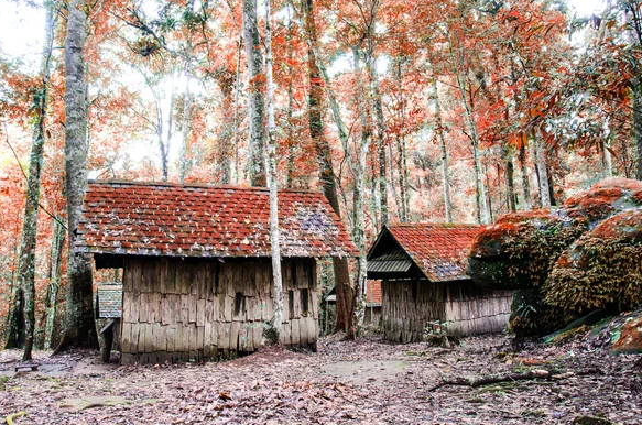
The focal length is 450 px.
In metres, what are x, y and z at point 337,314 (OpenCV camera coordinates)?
(0.66, 4.10, 17.93)

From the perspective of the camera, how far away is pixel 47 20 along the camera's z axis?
1701 centimetres

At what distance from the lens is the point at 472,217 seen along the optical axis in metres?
39.2

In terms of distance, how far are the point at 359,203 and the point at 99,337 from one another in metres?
9.57

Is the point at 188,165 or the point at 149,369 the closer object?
the point at 149,369

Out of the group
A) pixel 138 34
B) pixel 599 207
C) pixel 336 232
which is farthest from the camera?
pixel 138 34

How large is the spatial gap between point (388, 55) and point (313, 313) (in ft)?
58.0

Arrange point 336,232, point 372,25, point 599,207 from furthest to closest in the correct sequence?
point 372,25, point 336,232, point 599,207

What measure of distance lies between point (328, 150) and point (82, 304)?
11053 mm

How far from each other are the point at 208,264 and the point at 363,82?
30.7ft

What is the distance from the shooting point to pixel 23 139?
31.0 meters

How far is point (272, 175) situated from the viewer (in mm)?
10911

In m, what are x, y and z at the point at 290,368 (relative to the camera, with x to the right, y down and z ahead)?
(-0.64, 3.22, 9.19)

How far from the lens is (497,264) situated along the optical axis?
349 inches

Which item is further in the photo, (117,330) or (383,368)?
(117,330)

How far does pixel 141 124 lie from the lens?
26574 mm

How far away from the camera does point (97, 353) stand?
12.4m

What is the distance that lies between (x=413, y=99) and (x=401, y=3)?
673 centimetres

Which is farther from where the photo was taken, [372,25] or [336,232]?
[372,25]

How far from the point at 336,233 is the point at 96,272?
2902 centimetres

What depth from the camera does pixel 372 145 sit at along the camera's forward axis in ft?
73.9

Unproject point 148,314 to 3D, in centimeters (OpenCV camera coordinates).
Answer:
(-430, 254, 1108)

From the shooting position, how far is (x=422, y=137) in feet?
146
